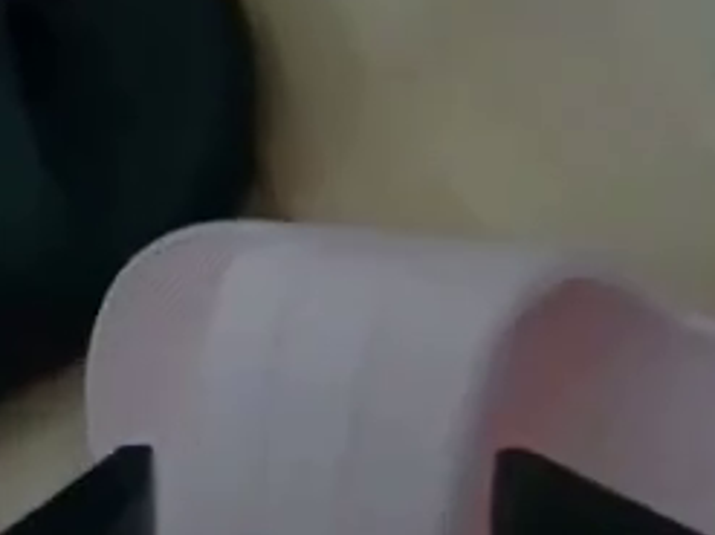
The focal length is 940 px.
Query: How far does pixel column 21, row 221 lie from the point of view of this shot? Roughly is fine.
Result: Somewhere near 244 mm.
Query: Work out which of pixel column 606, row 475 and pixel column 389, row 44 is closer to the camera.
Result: Pretty sure it's pixel column 606, row 475.
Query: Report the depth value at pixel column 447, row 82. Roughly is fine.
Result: Estimated at 235 mm.
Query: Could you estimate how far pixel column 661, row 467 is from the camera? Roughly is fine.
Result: Estimated at 187 mm.
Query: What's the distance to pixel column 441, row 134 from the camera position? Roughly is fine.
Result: Close to 232 mm.
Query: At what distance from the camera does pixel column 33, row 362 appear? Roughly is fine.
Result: The camera is 271 mm from pixel column 33, row 362.
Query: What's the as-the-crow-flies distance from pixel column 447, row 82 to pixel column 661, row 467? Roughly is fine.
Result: Roughly 103 mm.
